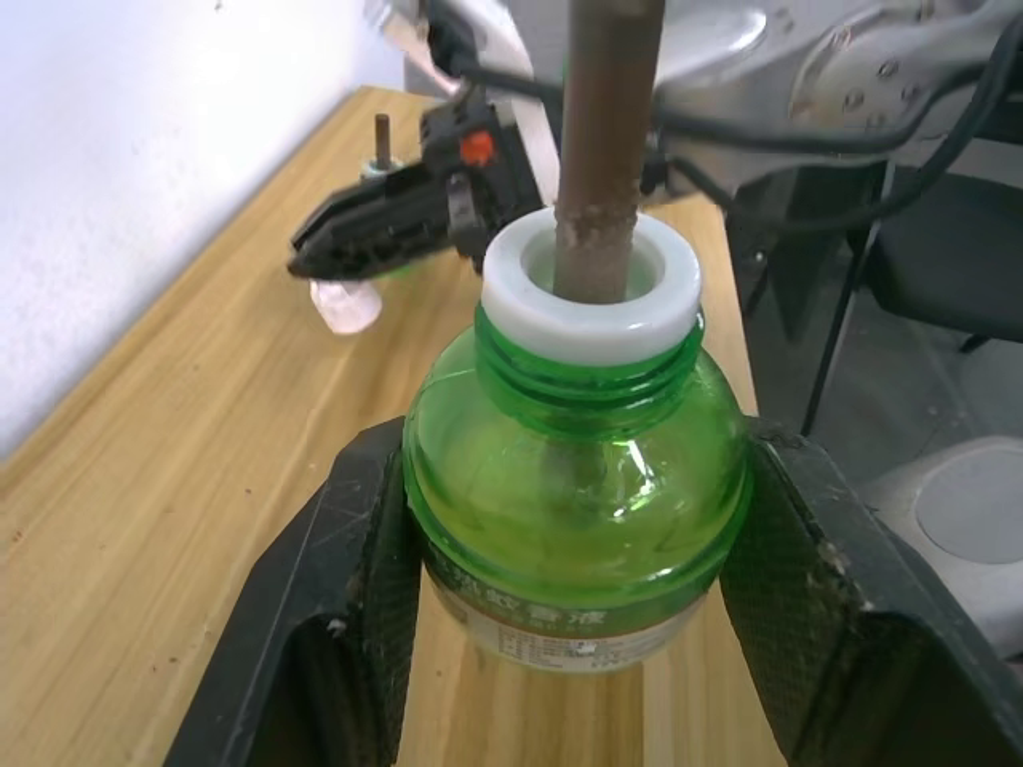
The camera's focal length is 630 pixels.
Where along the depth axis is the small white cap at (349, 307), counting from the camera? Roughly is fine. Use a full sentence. The small white cap at (349, 307) appears at a camera distance of 28cm.
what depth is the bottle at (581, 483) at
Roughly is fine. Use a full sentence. Looking through the camera, the bottle at (581, 483) is about 7cm away.
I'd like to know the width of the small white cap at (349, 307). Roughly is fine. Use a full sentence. The width across the small white cap at (349, 307) works out to 3cm.
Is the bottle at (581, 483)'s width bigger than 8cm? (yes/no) no
